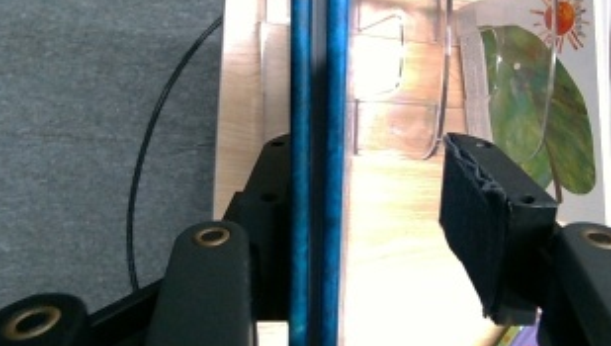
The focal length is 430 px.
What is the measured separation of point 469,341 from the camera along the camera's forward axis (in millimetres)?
418

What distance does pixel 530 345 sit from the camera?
416mm

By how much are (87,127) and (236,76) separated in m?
0.674

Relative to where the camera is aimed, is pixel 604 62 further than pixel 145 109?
No

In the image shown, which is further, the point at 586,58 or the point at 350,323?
the point at 350,323

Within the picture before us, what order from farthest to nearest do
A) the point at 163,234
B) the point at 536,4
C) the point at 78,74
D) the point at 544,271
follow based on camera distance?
the point at 163,234 > the point at 78,74 > the point at 536,4 > the point at 544,271

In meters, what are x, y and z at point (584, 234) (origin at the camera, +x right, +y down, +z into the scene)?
(0.047, 0.010, 0.069)

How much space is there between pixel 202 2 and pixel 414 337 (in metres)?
0.800

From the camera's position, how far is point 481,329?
0.421 m

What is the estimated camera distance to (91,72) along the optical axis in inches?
34.38

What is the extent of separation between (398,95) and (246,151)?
14.0cm

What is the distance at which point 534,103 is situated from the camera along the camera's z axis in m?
0.308

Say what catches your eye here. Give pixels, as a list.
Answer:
- blue picture book [315, 74]
- clear plastic rack [467, 44]

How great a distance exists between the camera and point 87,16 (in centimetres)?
86.0

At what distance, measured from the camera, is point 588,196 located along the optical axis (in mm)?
289

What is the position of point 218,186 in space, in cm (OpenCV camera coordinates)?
(-6.5, 1.0, 33.1)

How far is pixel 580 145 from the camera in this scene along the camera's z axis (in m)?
0.283

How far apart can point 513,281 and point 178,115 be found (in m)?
0.915
